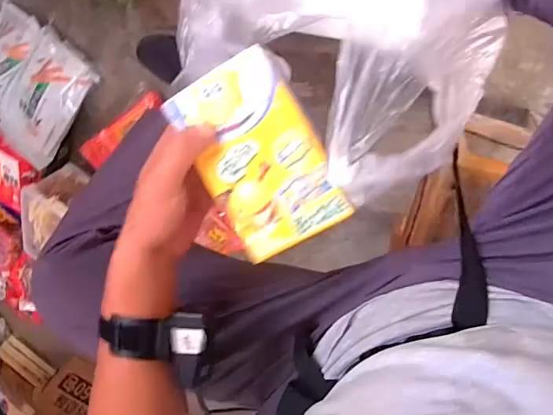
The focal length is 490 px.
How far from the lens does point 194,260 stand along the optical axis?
53.7 centimetres

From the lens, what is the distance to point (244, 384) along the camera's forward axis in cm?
50.0

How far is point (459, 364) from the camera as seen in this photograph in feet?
0.94

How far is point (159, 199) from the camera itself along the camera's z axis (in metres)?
0.38

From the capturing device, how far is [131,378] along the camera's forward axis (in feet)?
1.22

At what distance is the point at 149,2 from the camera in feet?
2.63

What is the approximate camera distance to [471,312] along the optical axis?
0.34 meters

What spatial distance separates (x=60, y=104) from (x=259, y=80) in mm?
712

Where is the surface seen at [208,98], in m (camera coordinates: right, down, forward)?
(-0.054, -0.086, 0.373)

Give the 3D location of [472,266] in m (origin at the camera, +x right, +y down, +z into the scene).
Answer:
(0.149, 0.047, 0.347)

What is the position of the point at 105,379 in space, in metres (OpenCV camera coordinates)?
(-0.143, 0.148, 0.374)

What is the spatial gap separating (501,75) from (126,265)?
24.59 inches

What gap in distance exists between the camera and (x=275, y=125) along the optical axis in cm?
37.3

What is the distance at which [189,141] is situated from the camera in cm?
37.3
